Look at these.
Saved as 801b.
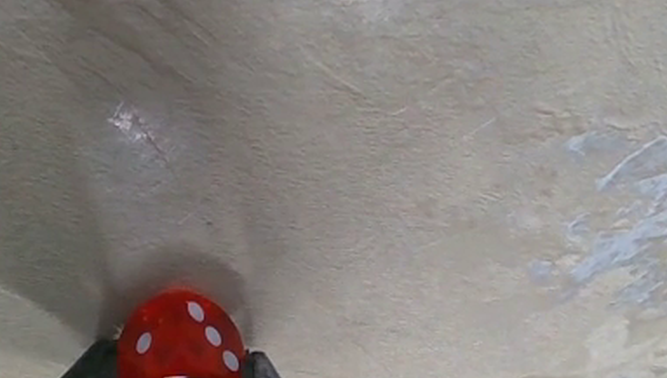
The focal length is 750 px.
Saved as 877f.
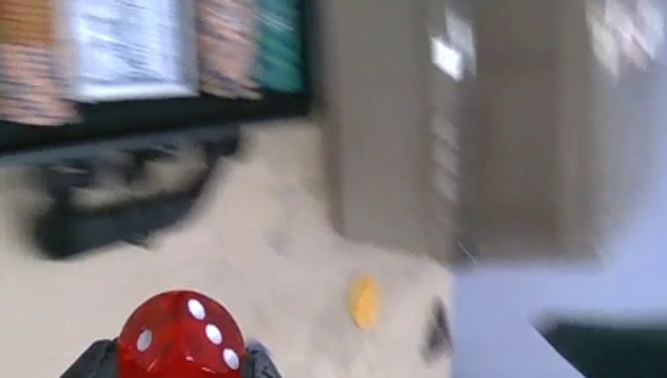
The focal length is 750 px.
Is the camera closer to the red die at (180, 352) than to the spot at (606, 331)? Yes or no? Yes
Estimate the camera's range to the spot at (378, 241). 0.629 m.
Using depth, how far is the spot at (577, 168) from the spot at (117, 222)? roughly 0.321 m
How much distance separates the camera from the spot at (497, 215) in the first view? I'd say 0.138 m.
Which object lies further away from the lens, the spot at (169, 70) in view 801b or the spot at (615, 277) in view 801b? The spot at (615, 277) in view 801b, it's more distant.
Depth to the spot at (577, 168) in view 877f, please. I'd estimate 0.547 m.
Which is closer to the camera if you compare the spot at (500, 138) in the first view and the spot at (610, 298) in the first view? Looks like the spot at (500, 138) in the first view.
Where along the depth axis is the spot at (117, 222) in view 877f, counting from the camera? The camera is 0.403 m from the spot at (117, 222) in view 877f.
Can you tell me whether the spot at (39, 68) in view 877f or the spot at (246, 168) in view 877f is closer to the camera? The spot at (39, 68) in view 877f, I think.
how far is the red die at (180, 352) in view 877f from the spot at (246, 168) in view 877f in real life Around 0.420 m.
